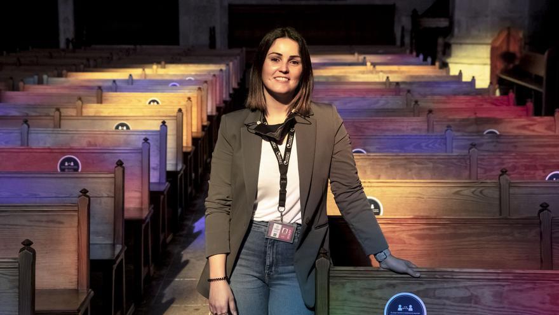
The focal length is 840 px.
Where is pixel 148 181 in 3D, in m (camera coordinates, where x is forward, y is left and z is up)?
(5.48, 0.86, -0.15)

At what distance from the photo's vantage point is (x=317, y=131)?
2773mm

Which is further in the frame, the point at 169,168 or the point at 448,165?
the point at 169,168

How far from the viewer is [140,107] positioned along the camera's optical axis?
24.1 ft

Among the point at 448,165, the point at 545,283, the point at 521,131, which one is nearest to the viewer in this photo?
the point at 545,283

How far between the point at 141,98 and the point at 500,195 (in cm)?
459

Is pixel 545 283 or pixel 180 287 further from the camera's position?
pixel 180 287

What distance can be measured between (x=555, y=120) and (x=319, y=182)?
4.42 m

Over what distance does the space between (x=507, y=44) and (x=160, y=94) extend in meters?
7.80

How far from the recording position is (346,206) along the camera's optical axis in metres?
2.79

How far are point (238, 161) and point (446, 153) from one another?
2786mm

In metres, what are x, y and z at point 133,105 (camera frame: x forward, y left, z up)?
(7.37, 1.29, 0.46)

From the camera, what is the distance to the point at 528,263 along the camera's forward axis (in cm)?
363

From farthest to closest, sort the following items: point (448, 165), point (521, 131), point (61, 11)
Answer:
point (61, 11), point (521, 131), point (448, 165)

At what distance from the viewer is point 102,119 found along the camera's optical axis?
6754 mm

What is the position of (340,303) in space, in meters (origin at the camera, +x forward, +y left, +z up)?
(2.63, -0.19, -0.46)

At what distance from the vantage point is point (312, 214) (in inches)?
107

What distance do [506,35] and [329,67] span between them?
404 cm

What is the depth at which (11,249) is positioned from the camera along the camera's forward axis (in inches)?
152

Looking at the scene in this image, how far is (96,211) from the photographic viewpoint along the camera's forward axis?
4.59 meters

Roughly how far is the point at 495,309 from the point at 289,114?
0.90m

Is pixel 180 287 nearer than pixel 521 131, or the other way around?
pixel 180 287

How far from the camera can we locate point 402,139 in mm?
5992
